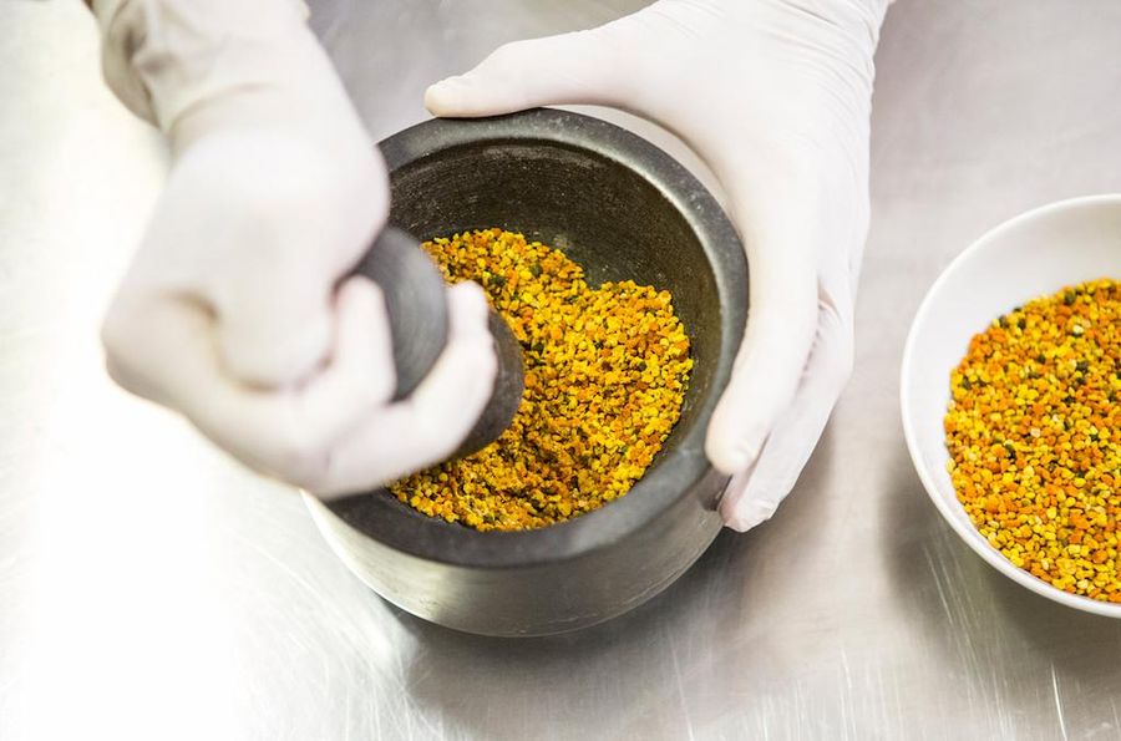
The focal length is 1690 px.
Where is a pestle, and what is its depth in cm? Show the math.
Pixel: (432, 329)
Edges: (375, 239), (505, 429)
Apparent size = √((505 - 375)² + (429 - 239)²) = 230 px
True size ≈ 6.6 cm
Depth = focal length × true size / apparent size = 1690 × 6.6 / 230 = 48.5 cm
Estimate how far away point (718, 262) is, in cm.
54.4
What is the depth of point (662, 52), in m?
0.62
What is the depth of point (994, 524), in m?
0.59
